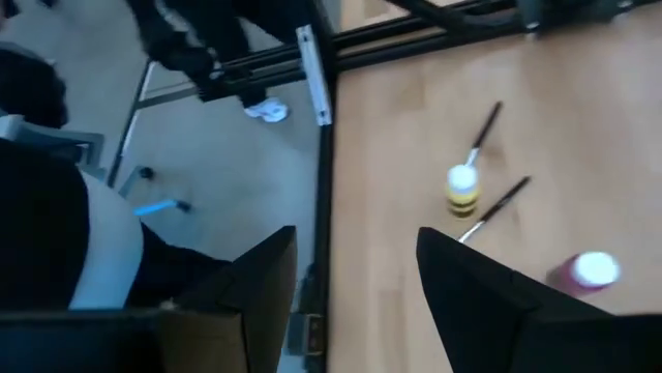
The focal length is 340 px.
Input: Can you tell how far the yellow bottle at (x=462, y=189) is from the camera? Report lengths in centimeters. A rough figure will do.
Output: 34 centimeters.
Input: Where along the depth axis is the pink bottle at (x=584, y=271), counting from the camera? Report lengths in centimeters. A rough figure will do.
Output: Close to 28 centimeters.
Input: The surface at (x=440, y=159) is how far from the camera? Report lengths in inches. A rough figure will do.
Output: 18 inches from the camera.
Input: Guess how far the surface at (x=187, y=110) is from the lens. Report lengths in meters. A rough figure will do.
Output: 2.00 meters, roughly.
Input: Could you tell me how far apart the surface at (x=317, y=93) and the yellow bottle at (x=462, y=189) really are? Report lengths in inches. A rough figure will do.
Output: I'd say 11 inches.
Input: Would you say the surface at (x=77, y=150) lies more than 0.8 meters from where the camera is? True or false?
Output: True
